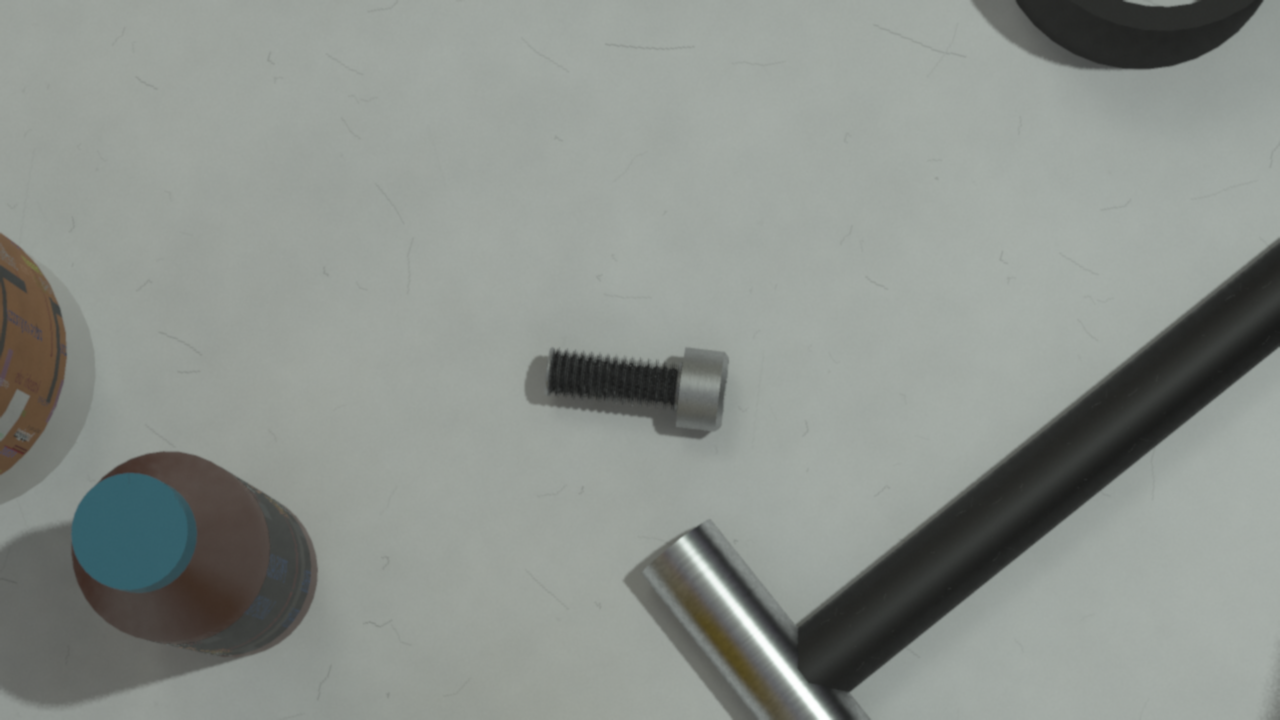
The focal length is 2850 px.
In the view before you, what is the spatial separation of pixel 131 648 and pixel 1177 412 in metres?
0.33

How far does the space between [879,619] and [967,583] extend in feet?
0.10

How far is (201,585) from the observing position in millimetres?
757

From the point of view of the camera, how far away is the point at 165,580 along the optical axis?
73.3 centimetres

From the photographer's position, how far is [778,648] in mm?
853

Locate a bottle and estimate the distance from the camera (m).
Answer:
(192, 556), 0.747 m

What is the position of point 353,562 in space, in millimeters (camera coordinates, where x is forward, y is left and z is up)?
(886, 89, -63)

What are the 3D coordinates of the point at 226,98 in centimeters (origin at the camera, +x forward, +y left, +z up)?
(90.9, 13.2, 8.3)

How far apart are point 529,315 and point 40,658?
18.6 centimetres

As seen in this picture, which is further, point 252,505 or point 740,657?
point 740,657

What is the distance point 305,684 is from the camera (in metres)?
0.88

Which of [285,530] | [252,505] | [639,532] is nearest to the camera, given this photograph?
[252,505]

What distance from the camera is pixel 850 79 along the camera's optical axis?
35.57 inches

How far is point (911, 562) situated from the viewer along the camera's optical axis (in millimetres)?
858

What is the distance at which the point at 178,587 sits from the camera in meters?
0.75

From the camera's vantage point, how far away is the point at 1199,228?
0.89 meters

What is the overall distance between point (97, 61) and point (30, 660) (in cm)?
19.1

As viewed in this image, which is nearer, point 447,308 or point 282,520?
point 282,520
